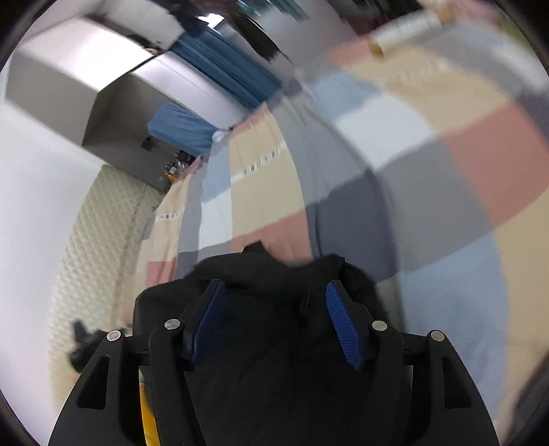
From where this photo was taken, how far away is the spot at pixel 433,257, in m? 0.203
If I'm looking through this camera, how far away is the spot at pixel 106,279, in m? 0.773
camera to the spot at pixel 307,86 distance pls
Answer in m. 0.551
